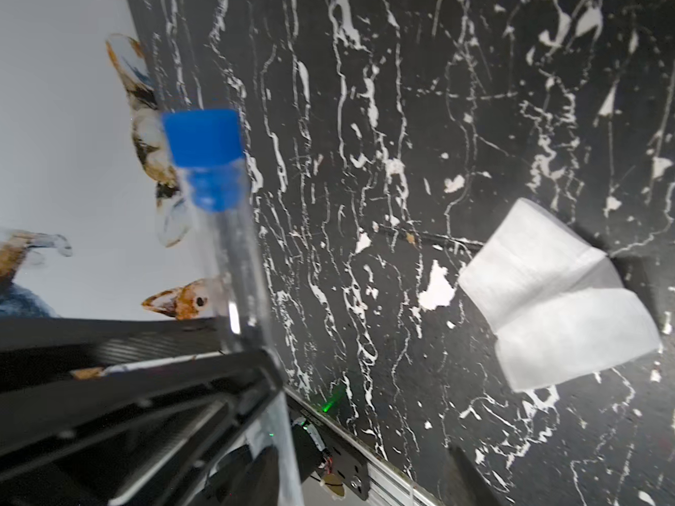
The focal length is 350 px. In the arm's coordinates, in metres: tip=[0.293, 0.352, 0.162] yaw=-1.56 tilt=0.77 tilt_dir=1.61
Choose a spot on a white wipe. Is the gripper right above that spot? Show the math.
White wipe: at (556, 295)
Going straight down, the gripper lands at: (551, 272)
Offset right in the image ≈ 0.006 m
Offset up in the image ≈ -0.011 m
Image right, in the arm's axes = (cos(yaw), sin(yaw)) = (cos(-1.56), sin(-1.56)) = (0.011, -1.000)
Image up, in the arm's axes = (-sin(yaw), cos(yaw)) = (1.000, 0.011)
Move = offset right * image right + offset up * image up = 0.006 * (0.011, -1.000) + (-0.011) * (1.000, 0.011) = (-0.011, -0.006) m
Target = tip + move = (0.293, 0.352) + (-0.011, -0.006) = (0.282, 0.346) m
Length of the move = sqrt((-0.011)^2 + (-0.006)^2) = 0.013 m
Lined up (within 0.02 m)? 0.013 < 0.02, so yes
